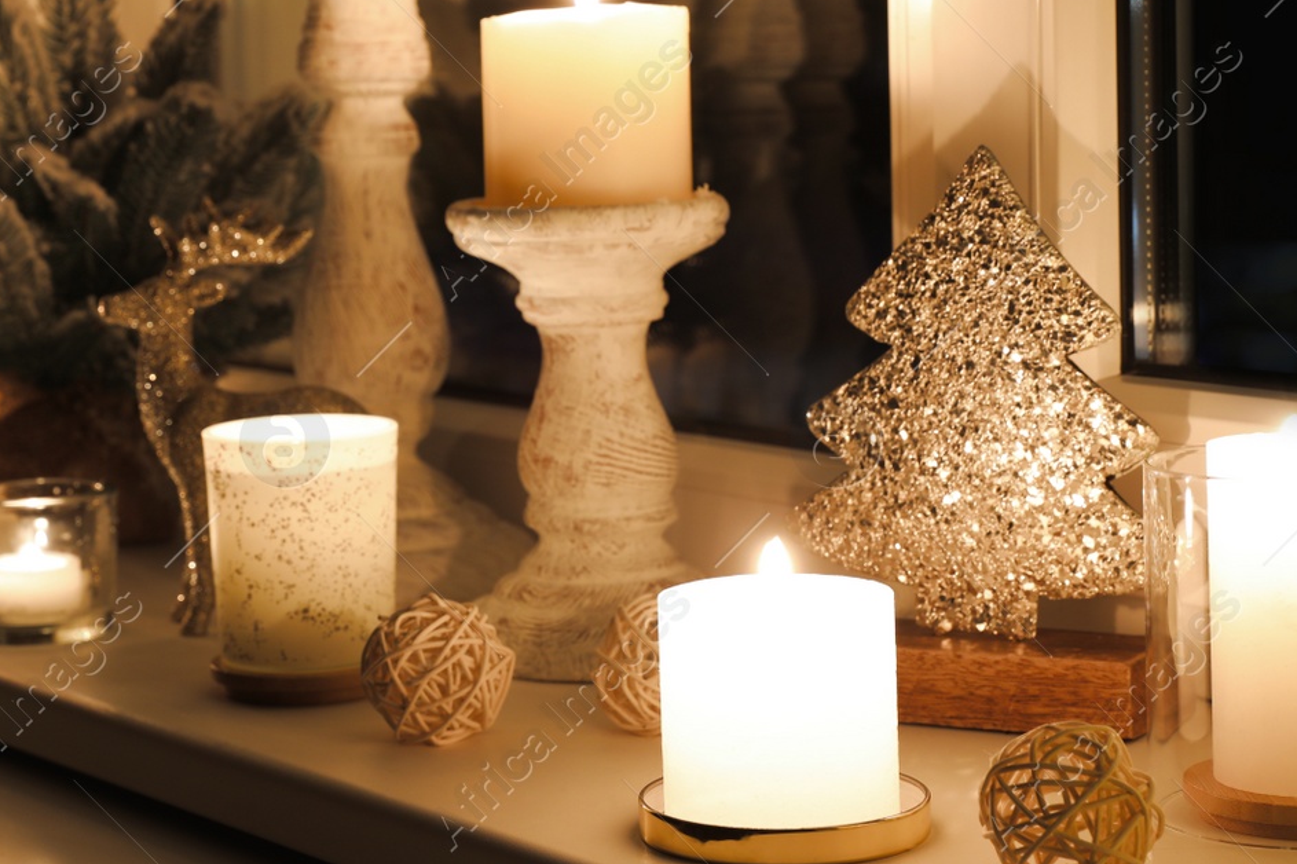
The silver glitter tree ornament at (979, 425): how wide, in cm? I'd put it at 11 cm.
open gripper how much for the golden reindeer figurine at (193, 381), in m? I'd estimate 0.09 m.
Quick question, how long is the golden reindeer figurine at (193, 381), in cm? 16 cm, roughly.
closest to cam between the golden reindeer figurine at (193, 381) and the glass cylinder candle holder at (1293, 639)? Should be the glass cylinder candle holder.
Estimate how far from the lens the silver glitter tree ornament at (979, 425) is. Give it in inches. I'd estimate 41 in.
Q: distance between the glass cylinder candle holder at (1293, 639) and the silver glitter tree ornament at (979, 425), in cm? Somewhere around 14 cm.
